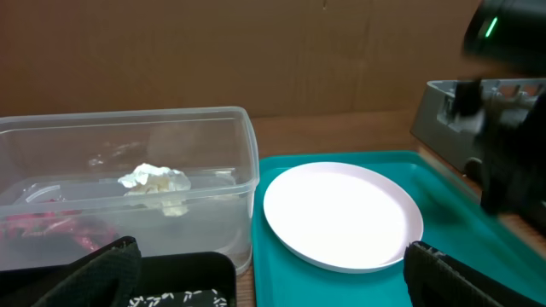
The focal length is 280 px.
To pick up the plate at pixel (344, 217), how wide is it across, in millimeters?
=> 182 mm
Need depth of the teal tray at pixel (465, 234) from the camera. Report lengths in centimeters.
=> 32.5 cm
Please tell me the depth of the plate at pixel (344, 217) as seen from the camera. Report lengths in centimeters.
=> 33.9 cm
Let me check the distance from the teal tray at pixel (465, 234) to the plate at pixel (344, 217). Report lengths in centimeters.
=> 14.2 cm
